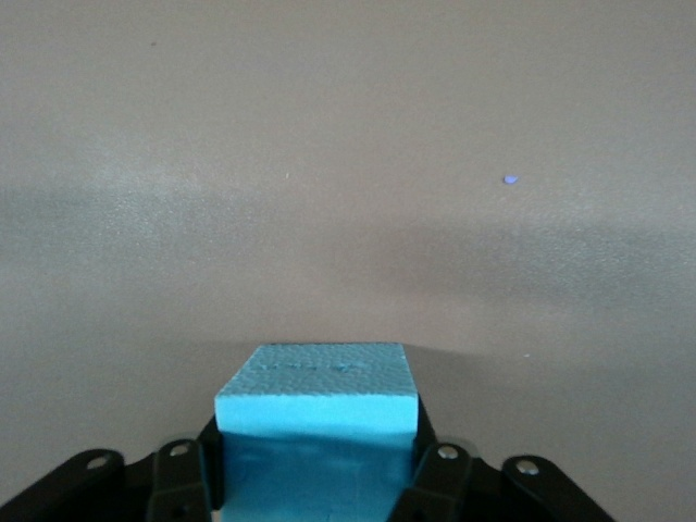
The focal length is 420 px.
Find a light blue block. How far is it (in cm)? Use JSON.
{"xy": [318, 419], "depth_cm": 12.3}
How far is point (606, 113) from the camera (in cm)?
16.7
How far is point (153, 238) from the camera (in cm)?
17.6
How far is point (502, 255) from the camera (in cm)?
17.3
